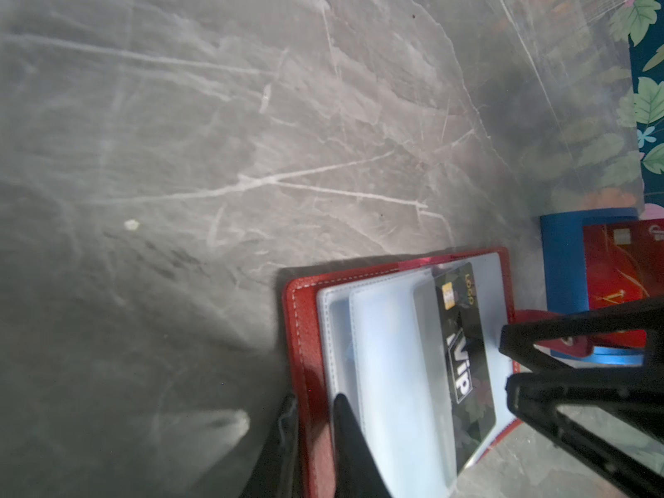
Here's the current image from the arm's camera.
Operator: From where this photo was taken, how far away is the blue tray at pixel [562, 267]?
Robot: 0.22 m
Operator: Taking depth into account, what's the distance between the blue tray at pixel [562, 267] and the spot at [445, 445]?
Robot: 0.17 m
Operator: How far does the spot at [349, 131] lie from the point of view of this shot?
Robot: 0.11 m
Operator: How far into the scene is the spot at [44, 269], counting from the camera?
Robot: 0.06 m
